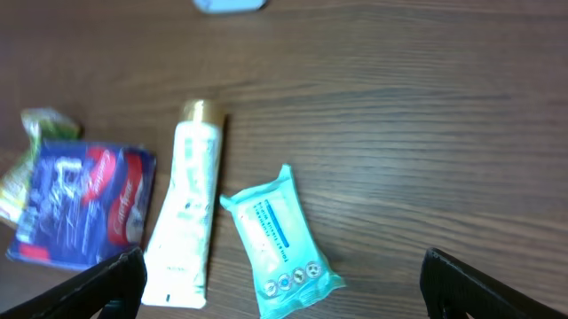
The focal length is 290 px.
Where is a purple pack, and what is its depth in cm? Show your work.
Pixel: (83, 216)
Opposite edges: (70, 268), (92, 143)
Apparent size = √((92 − 70)² + (268 − 143)²) = 127 px
Real size ≈ 12.5 cm
Depth = focal length × real size ÷ apparent size = 290 × 12.5 ÷ 127 = 28.5 cm
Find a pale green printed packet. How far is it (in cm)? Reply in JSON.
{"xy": [296, 279], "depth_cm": 25.9}
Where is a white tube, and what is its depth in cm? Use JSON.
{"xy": [176, 252], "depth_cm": 28.0}
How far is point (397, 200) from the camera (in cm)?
28.2
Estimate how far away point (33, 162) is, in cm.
33.8
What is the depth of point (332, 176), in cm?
29.9
